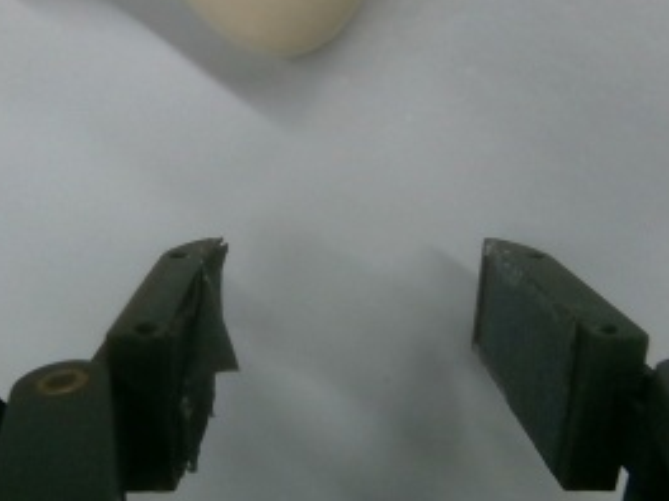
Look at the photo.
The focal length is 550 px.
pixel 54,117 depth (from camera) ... 4.9 inches
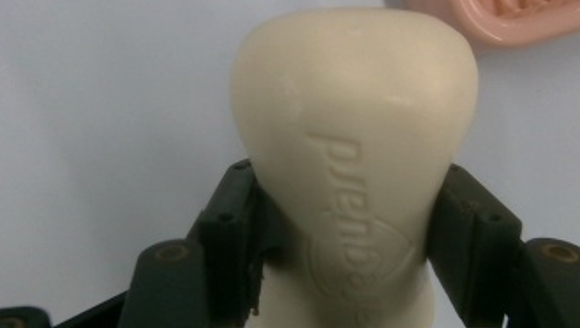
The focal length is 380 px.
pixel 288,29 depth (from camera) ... 3.0 inches
